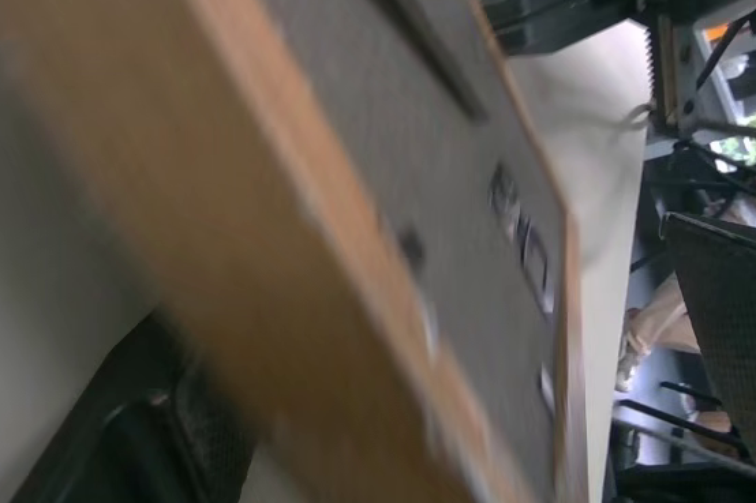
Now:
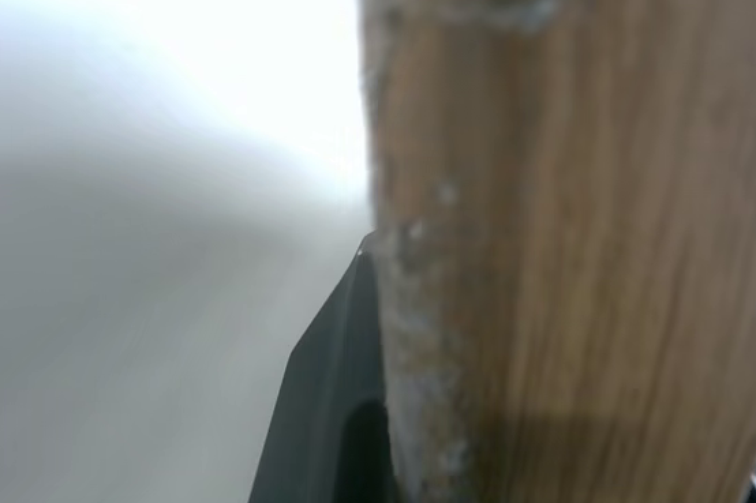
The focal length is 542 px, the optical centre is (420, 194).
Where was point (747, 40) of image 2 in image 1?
out of view
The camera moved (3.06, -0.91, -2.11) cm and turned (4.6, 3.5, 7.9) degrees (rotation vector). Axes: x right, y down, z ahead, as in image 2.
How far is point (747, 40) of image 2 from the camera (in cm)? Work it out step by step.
Match in image 1: out of view, so can't triangulate
Depth ≈ 4.2 cm
